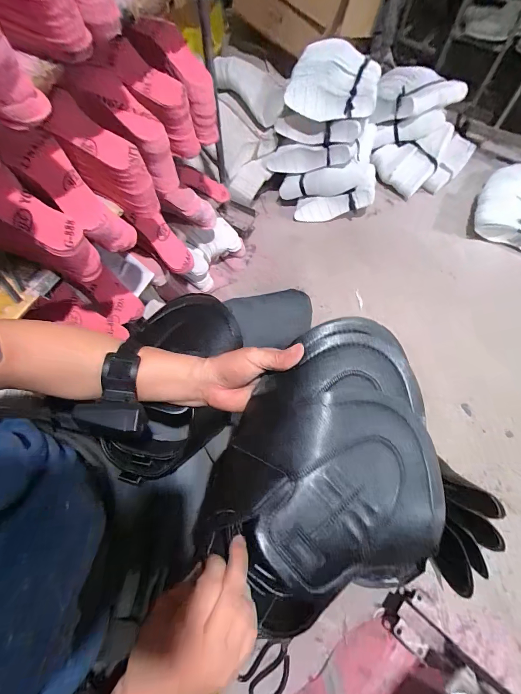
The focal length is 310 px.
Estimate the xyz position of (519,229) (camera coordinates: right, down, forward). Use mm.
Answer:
(899, -411, 1083)

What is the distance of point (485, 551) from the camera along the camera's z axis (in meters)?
0.76

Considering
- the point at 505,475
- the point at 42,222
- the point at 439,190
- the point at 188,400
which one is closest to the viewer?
the point at 188,400

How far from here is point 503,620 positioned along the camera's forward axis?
0.70 m

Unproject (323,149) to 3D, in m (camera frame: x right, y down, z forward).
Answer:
(0.207, -0.645, 1.015)

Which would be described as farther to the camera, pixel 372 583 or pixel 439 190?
pixel 439 190

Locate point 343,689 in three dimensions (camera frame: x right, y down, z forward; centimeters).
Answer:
(16.5, 68.3, 62.0)

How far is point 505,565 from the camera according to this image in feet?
2.47

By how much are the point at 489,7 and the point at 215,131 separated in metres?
1.25

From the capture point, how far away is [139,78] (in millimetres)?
589

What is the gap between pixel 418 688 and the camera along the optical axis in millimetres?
602

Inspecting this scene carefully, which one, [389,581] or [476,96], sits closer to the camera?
[389,581]

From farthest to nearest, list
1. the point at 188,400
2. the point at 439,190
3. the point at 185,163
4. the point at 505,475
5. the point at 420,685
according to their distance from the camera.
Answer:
the point at 439,190
the point at 185,163
the point at 505,475
the point at 420,685
the point at 188,400

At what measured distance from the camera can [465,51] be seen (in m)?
1.17

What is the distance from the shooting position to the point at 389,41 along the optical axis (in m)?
1.20

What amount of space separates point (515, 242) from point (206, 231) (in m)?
1.08

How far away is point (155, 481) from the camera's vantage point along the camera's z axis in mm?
407

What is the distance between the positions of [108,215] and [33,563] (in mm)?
478

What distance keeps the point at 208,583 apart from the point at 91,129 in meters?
0.68

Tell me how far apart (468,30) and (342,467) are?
5.389 ft

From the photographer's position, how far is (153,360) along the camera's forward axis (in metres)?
0.35

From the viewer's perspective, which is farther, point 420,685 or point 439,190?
point 439,190

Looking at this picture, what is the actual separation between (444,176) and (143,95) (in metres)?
1.15
